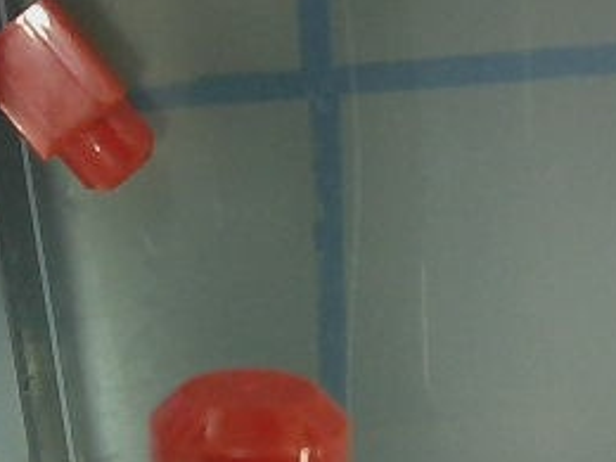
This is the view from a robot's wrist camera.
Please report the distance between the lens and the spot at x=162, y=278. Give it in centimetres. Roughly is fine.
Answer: Close to 36 centimetres.
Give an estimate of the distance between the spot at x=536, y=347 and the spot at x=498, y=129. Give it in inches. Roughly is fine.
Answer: I get 3 inches.
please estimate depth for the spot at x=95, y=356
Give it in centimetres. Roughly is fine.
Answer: Looks like 36 centimetres.
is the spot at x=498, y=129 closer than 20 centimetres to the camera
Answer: No.
